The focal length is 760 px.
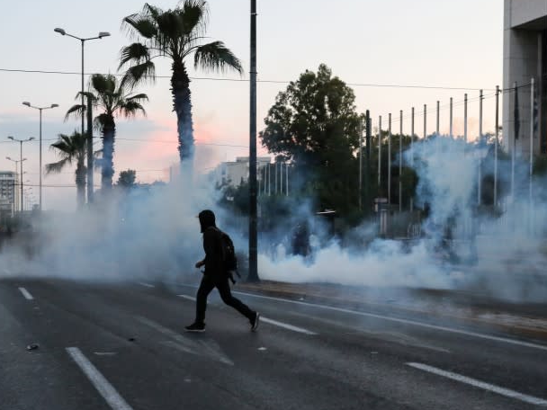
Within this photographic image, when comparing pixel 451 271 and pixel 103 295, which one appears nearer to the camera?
pixel 103 295

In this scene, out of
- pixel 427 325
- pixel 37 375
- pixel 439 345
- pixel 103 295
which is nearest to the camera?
pixel 37 375

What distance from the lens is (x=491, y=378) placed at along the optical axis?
7.61 metres

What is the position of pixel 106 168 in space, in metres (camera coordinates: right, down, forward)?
(-8.53, -1.86, 38.45)

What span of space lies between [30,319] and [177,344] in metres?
3.83

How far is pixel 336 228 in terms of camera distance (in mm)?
37960

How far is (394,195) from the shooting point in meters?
42.0

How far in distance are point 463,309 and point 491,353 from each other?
182 inches

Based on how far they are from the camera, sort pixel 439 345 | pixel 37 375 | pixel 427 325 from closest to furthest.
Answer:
pixel 37 375
pixel 439 345
pixel 427 325

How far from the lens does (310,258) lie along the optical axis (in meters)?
25.7

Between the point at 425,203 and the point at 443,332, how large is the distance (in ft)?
63.4

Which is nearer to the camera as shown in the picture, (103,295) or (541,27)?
(103,295)

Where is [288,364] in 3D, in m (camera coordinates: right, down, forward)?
(0.16, 1.75, 8.28)

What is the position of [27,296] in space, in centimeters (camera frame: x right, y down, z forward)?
(-548, 204, 1668)

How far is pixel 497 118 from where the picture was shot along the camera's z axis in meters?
33.4

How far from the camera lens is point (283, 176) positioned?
60.3 m

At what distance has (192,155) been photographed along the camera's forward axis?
2745cm

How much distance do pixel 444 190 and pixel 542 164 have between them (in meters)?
3.63

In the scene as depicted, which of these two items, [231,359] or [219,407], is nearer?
[219,407]

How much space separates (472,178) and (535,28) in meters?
23.6

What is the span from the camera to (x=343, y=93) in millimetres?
64896

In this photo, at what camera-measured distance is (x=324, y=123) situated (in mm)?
64942

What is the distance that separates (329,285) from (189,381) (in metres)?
12.6
